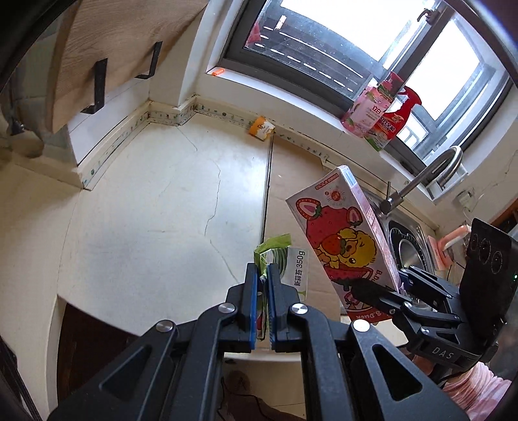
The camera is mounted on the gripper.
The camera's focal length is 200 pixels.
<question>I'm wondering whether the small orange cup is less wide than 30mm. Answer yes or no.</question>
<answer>no</answer>
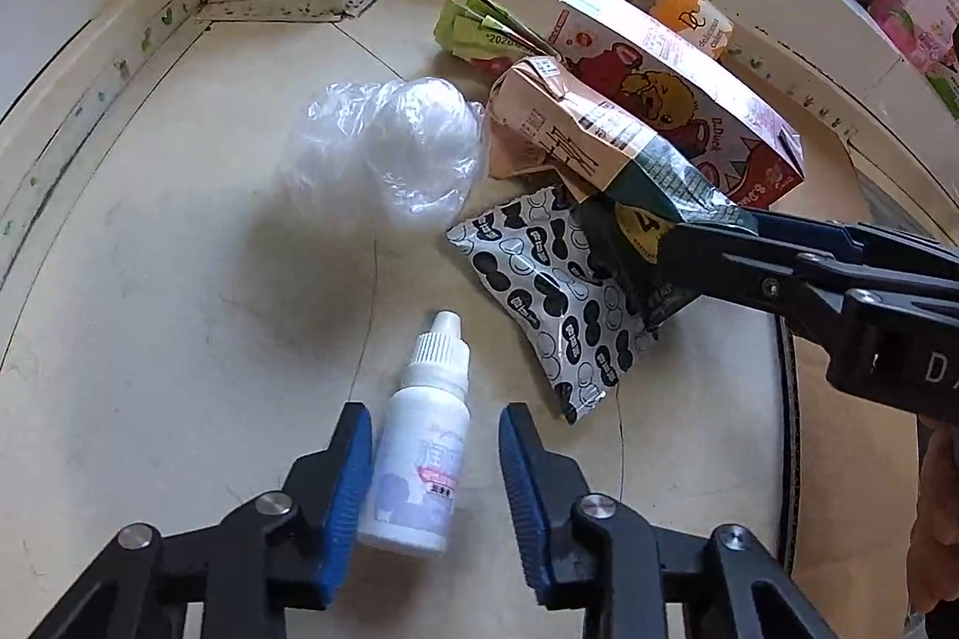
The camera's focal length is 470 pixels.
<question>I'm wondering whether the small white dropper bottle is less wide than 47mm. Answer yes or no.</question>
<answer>yes</answer>
